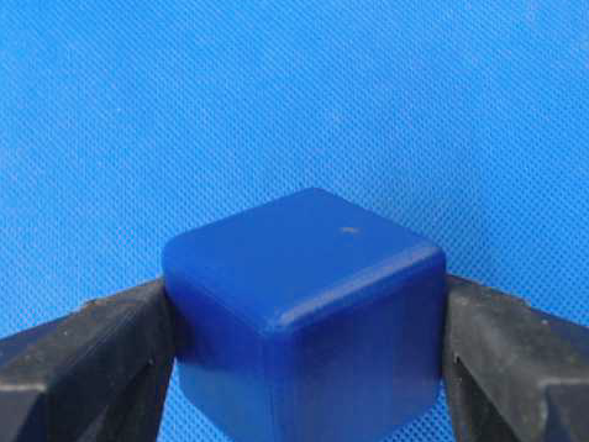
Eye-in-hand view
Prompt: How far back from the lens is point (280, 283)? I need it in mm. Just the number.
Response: 126

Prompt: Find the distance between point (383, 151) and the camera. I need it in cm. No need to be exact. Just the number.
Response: 21

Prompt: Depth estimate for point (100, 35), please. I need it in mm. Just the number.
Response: 217

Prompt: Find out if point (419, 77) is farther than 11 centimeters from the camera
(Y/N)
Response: Y

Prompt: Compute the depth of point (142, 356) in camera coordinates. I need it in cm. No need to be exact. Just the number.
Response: 13

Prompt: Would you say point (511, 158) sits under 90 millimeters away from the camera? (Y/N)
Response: N

